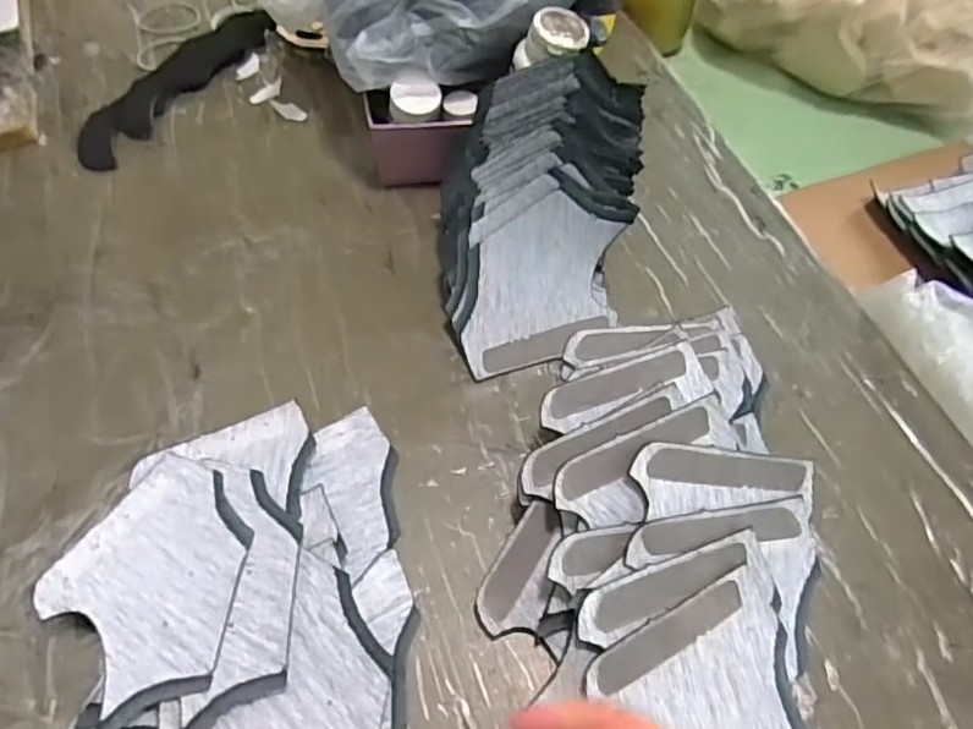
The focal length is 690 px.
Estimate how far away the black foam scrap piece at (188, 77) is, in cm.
60.3
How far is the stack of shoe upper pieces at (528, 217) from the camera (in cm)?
45.5
